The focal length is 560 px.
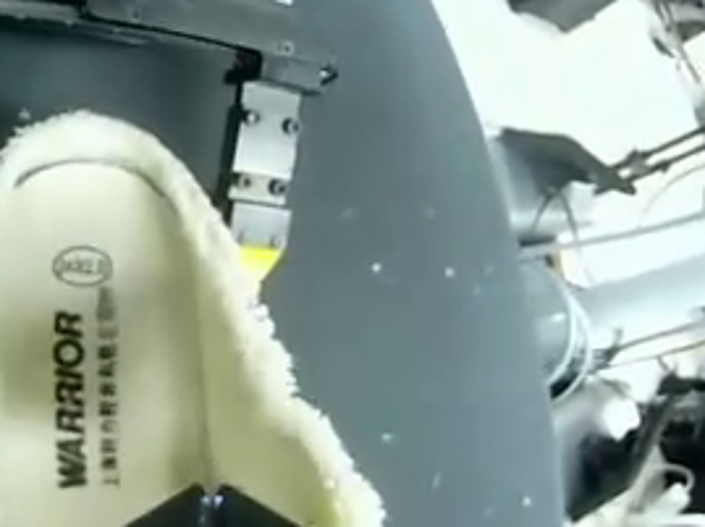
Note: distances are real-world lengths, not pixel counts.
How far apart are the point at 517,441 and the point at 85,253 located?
0.235 meters

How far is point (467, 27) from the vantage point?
181.0 cm

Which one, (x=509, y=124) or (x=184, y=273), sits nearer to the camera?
(x=184, y=273)

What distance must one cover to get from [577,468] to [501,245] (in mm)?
825

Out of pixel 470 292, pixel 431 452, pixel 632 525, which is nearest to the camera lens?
pixel 431 452

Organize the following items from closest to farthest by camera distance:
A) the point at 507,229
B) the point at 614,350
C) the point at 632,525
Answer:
the point at 507,229
the point at 614,350
the point at 632,525

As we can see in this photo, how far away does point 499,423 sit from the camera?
0.896ft

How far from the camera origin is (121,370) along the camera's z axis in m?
0.146

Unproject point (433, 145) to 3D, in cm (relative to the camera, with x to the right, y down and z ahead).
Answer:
(4.7, -6.4, 30.0)

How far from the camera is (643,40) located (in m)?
3.137

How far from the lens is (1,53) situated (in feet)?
0.566

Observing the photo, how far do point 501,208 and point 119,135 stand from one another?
0.777ft

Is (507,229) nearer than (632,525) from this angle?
Yes

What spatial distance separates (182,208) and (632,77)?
3.267 meters

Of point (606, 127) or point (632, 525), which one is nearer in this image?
point (632, 525)

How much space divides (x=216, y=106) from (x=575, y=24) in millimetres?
2385

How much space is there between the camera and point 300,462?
0.118m

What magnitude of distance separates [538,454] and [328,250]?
17.0cm

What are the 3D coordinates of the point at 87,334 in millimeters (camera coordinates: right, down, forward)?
(-74, 20, 142)

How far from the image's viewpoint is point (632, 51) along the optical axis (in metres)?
2.924

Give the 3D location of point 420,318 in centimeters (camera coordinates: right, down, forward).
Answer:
(3.2, 2.5, 25.7)

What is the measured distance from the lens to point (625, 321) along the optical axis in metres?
0.958

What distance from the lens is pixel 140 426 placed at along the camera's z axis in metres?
0.143
